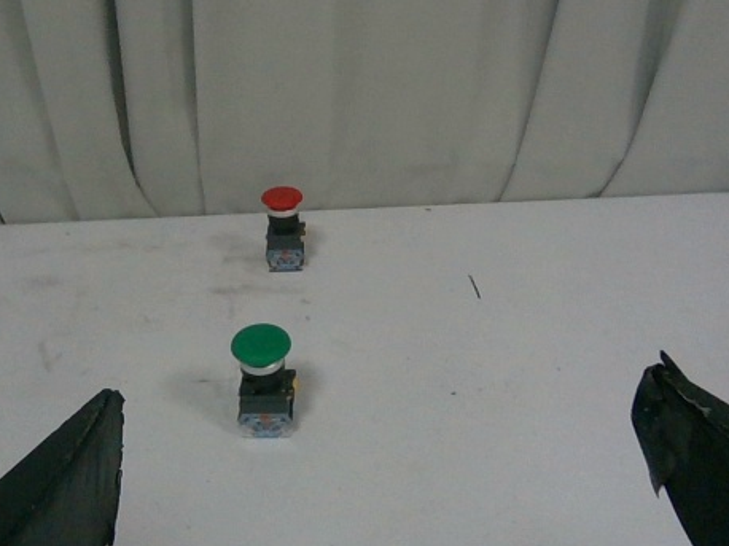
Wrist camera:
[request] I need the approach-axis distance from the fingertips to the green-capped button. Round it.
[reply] approx. 24cm
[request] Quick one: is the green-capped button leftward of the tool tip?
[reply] yes
